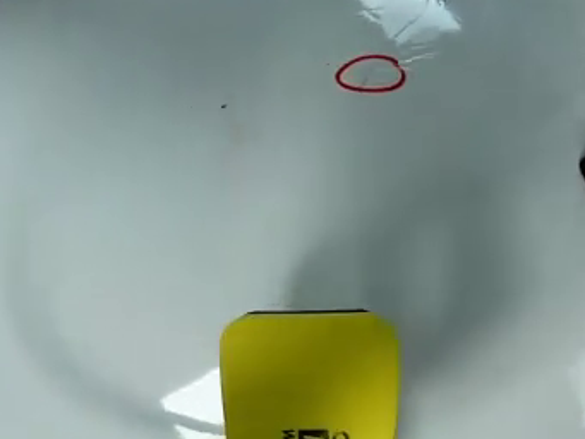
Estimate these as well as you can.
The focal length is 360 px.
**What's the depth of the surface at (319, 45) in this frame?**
Close to 175 millimetres.

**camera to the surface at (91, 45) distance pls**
About 189 millimetres.

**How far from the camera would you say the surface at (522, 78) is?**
I'd estimate 167 millimetres.

